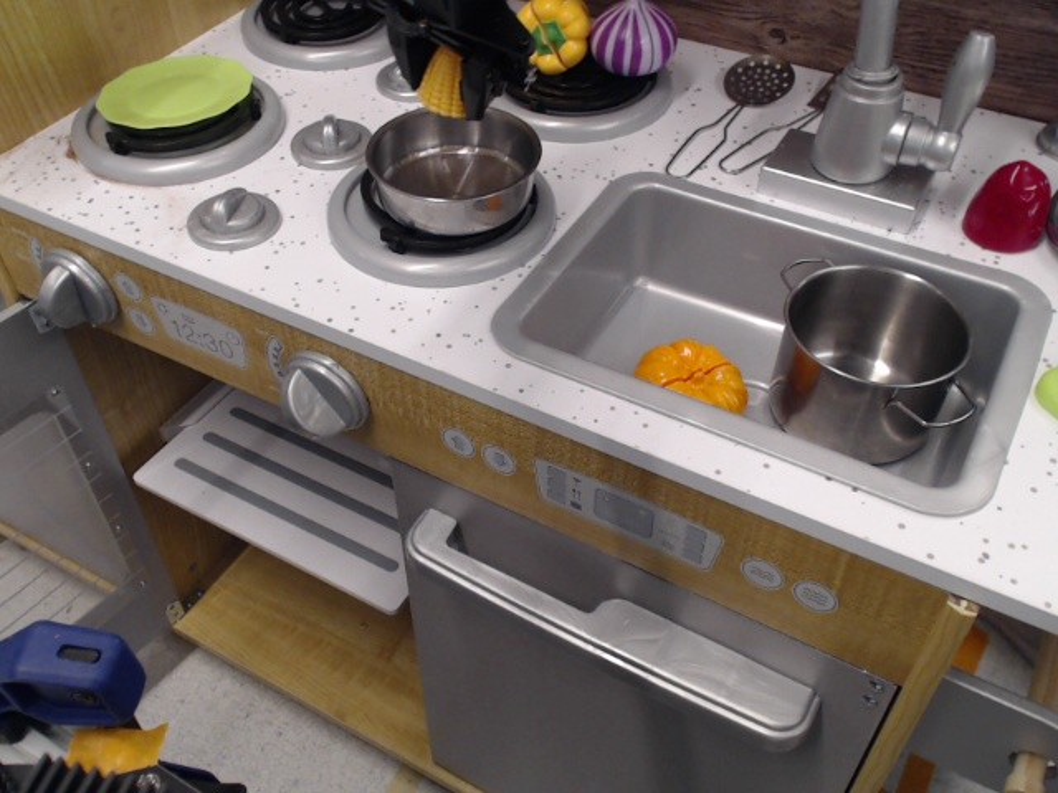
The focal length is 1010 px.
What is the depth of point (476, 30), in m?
0.500
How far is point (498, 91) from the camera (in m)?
0.561
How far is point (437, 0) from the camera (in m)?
0.489
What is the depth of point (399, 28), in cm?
52.4
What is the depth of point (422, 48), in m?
0.552
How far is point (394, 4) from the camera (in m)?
0.522
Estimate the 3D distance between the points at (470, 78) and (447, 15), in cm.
3.7
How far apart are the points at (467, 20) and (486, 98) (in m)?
0.044
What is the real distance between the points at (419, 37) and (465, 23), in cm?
5.3
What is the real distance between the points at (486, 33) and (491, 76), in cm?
2.4
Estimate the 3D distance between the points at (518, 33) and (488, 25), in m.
0.016
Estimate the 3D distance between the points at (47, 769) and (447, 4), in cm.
37.2
